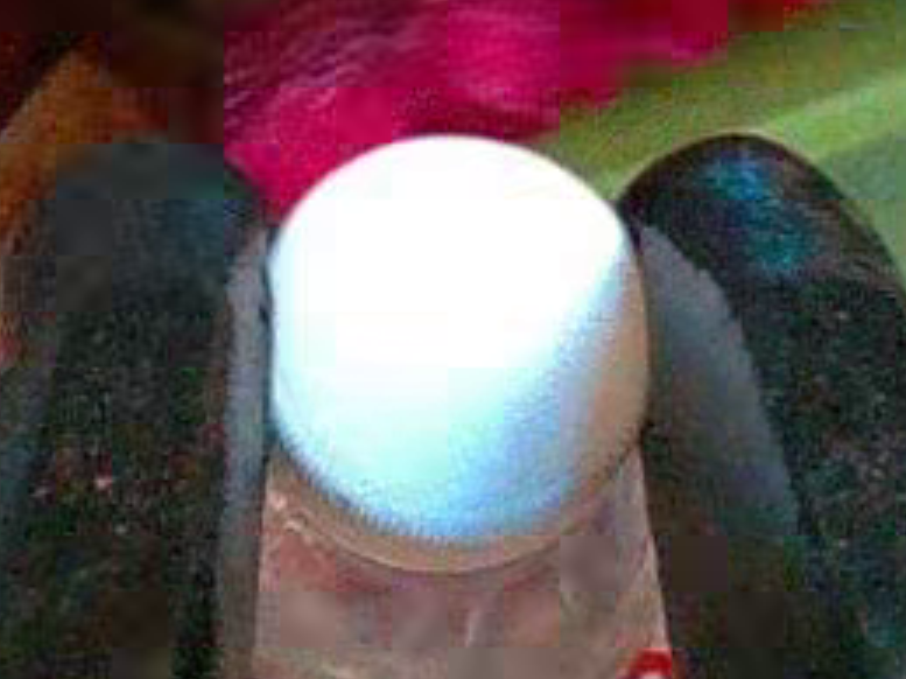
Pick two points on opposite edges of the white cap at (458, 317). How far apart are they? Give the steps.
Actual size ≈ 2.8 cm
Edges: (453, 137), (465, 564)
Size in pixels = √((465 - 453)² + (564 - 137)²) = 427 px
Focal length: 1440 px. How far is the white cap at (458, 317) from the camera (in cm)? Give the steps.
Depth = focal length × actual size / size in pixels = 1440 × 2.8 / 427 = 9.4 cm
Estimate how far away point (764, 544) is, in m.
0.068
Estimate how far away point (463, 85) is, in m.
0.251
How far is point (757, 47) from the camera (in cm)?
24.5
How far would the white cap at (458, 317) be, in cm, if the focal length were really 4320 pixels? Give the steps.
Depth = focal length × actual size / size in pixels = 4320 × 2.8 / 427 = 28.3 cm
